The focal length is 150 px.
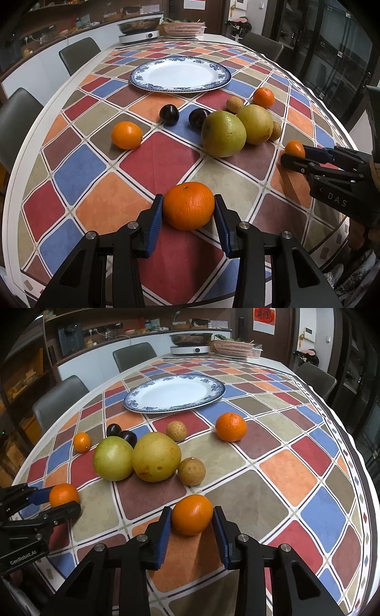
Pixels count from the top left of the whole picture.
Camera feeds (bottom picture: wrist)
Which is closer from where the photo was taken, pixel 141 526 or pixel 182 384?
pixel 141 526

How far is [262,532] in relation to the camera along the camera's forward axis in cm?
11.4

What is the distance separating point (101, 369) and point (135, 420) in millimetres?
1109

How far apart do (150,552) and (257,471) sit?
137 mm

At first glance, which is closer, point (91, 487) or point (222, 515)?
point (222, 515)

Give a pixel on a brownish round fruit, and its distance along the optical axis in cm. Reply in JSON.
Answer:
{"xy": [192, 471], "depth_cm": 13.2}

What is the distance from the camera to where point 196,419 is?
8.57 inches

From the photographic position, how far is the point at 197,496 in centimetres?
11.4

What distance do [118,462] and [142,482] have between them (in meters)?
0.036

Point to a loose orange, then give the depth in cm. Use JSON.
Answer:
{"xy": [231, 427], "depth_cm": 16.1}

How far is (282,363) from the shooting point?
57.78 inches

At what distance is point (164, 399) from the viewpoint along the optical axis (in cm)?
26.4

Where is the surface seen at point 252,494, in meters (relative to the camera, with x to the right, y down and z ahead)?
(0.061, 0.023, 0.138)

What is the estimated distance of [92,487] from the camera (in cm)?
15.1

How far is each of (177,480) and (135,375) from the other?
0.506 meters

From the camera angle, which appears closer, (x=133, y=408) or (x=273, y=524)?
(x=273, y=524)

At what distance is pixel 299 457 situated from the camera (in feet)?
0.542

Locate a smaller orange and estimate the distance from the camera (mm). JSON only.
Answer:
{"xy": [192, 514], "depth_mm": 101}

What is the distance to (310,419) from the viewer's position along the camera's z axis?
0.229m

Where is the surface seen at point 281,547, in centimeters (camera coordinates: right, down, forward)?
(4.9, 4.2, 6.1)
